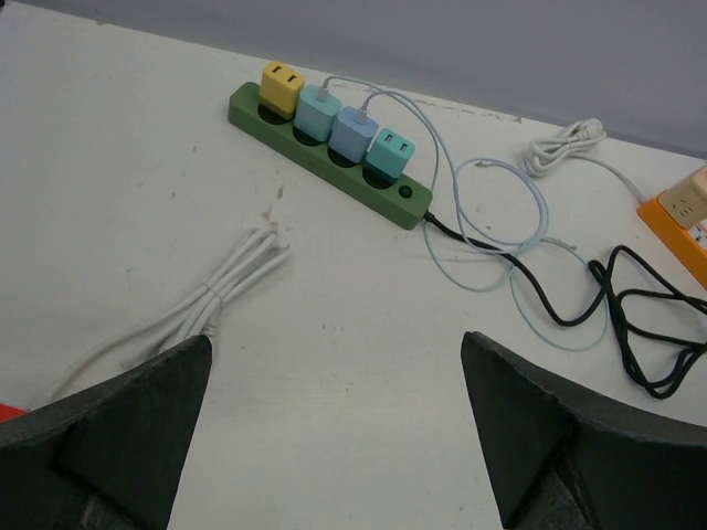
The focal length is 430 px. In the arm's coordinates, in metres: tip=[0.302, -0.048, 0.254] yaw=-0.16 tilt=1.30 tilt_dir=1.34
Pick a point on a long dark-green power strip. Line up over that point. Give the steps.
Long dark-green power strip: pixel (403, 203)
Spot straight below the gripper: (269, 421)
Error right in the picture ≈ 0.122 m
Error up in the picture ≈ 0.226 m
Picture right, in the arm's axes = (cos(yaw), sin(yaw)) = (cos(-0.16), sin(-0.16)) = (0.987, -0.159)
Picture up, in the arm's axes = (-sin(yaw), cos(yaw)) = (0.159, 0.987)
Move = error right · picture right + error up · picture up = 0.122 · (0.987, -0.159) + 0.226 · (0.159, 0.987) = (0.156, 0.204) m
New position = tip + move = (0.302, -0.048) + (0.156, 0.204) = (0.458, 0.156) m
Length of the move = √(0.156² + 0.204²) = 0.257 m
Lined up before the move (within 0.02 m)? 0.257 ≥ 0.02, so no
